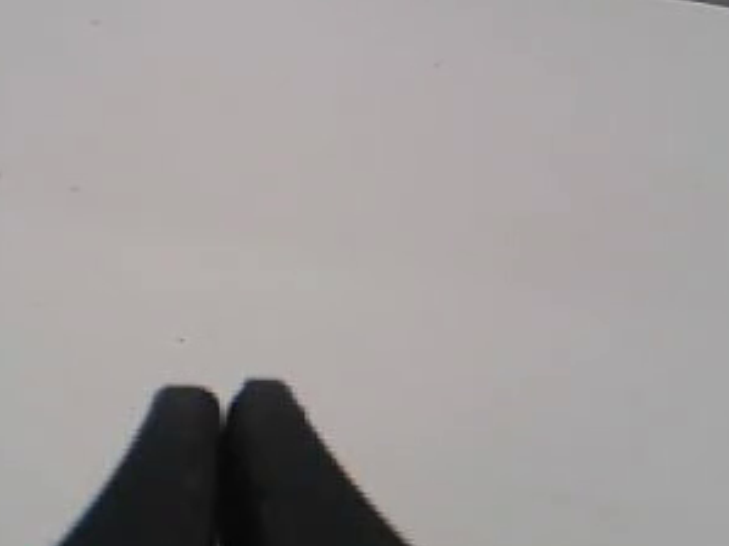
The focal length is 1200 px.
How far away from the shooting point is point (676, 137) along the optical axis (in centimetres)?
56.8

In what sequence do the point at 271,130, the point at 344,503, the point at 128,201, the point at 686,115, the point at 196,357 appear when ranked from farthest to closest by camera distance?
the point at 686,115
the point at 271,130
the point at 128,201
the point at 196,357
the point at 344,503

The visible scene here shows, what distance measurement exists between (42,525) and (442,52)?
349 mm

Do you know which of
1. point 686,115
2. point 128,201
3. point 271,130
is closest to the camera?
point 128,201

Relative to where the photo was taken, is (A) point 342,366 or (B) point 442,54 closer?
(A) point 342,366

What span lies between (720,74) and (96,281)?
1.206 ft

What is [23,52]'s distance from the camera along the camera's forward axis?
0.52m

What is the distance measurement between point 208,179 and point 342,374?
115mm

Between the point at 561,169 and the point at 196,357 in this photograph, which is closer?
the point at 196,357

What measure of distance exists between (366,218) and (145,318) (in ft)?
0.36

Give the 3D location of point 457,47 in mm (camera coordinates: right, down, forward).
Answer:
(46, -112, 601)

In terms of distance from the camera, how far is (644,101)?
59.2 centimetres

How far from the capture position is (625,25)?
659mm

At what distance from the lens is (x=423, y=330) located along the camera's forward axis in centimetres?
42.0

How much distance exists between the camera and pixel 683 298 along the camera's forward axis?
467mm

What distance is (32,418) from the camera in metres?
0.35

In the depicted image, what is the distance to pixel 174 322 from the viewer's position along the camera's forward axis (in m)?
0.40

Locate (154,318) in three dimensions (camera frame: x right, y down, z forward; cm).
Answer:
(-7.0, 1.5, 39.7)

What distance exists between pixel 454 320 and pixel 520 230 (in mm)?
69

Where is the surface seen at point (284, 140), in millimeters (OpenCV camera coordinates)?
(-33, -56, 501)

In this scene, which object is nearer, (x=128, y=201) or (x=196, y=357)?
(x=196, y=357)

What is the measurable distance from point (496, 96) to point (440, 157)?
70mm

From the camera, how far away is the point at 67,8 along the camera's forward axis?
0.56 meters
